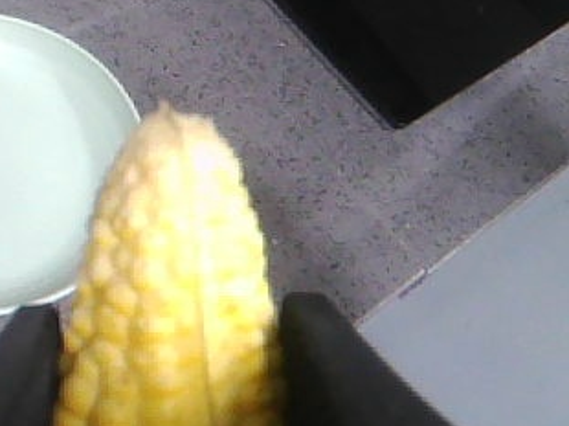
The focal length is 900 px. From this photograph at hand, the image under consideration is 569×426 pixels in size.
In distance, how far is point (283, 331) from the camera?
0.111 metres

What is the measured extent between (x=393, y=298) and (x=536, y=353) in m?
1.068

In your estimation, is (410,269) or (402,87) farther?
(402,87)

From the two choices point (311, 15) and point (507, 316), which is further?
point (507, 316)

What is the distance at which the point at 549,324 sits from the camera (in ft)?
5.212

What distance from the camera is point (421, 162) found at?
60.6cm

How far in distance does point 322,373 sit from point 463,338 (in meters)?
1.364

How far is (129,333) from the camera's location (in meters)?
0.101

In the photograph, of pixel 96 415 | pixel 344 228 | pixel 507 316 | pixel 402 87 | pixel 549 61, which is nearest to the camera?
pixel 96 415

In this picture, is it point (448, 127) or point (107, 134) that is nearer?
point (107, 134)

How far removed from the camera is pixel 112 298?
0.102m

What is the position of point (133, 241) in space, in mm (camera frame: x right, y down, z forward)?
(-17, 3, 104)

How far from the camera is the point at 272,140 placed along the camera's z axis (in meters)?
0.572

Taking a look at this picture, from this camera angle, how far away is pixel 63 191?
0.484 m

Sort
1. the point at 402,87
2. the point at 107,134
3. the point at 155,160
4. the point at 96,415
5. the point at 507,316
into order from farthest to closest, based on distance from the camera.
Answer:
the point at 507,316 → the point at 402,87 → the point at 107,134 → the point at 155,160 → the point at 96,415

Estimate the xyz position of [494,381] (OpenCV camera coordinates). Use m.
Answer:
(0.319, 0.256, 1.496)

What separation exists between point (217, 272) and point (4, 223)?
1.279 ft

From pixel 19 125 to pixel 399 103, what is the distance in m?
0.259

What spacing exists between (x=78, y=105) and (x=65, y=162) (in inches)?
1.54

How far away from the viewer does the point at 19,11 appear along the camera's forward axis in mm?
558

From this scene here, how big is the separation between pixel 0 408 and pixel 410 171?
0.525m

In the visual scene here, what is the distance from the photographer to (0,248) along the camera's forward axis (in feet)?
1.534

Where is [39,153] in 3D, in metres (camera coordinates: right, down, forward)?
(-0.135, -0.032, 0.488)
